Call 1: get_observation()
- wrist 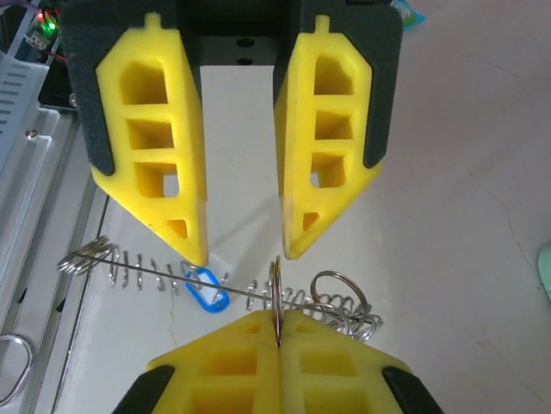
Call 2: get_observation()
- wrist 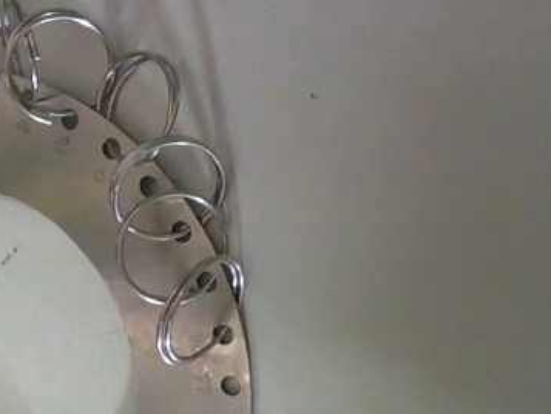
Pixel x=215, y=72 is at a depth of 12 centimetres.
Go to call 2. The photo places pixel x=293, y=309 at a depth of 12 centimetres.
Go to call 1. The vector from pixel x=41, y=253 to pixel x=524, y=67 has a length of 62 centimetres.
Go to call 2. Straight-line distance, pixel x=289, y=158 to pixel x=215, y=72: 2 centimetres.
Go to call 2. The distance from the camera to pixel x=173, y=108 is 12 centimetres.
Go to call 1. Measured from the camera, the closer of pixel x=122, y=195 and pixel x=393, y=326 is pixel x=122, y=195.
